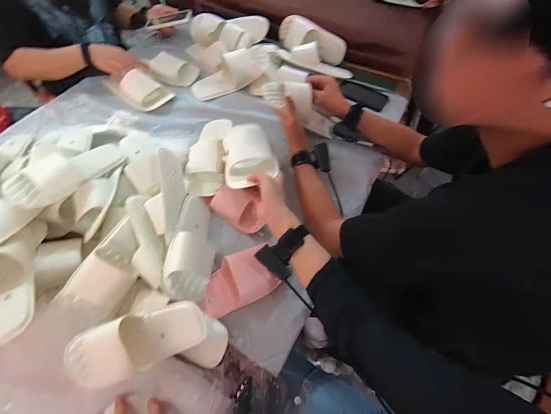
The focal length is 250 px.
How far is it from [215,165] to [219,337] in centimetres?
35.6

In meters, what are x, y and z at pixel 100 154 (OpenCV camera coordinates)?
(-0.416, -0.124, 0.603)

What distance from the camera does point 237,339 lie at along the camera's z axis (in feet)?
1.621

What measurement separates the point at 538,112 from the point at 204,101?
0.747 m

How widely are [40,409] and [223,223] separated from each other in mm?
437

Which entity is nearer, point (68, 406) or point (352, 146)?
point (68, 406)

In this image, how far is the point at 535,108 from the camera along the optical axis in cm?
25.6

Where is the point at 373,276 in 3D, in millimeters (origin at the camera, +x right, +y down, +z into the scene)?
(181, 128, 467)

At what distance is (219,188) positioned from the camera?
571mm

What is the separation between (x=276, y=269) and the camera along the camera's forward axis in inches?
17.68

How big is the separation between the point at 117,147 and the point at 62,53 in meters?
0.360

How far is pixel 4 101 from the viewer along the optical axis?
139.2 cm

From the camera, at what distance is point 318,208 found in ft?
1.786

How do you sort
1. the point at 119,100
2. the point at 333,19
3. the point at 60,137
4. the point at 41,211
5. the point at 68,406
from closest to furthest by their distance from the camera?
the point at 68,406
the point at 41,211
the point at 60,137
the point at 119,100
the point at 333,19

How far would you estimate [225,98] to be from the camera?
77.8cm

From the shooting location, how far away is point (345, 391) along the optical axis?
1.690 ft

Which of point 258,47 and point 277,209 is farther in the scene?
point 258,47

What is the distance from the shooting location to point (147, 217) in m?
0.511

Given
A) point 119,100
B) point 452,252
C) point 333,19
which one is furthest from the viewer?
point 333,19

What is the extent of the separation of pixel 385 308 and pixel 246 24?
0.921 meters

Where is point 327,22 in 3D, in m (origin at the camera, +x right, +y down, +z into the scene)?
(0.197, -0.697, 0.958)

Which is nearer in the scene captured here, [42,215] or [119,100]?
[42,215]

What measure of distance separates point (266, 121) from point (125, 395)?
68.0cm
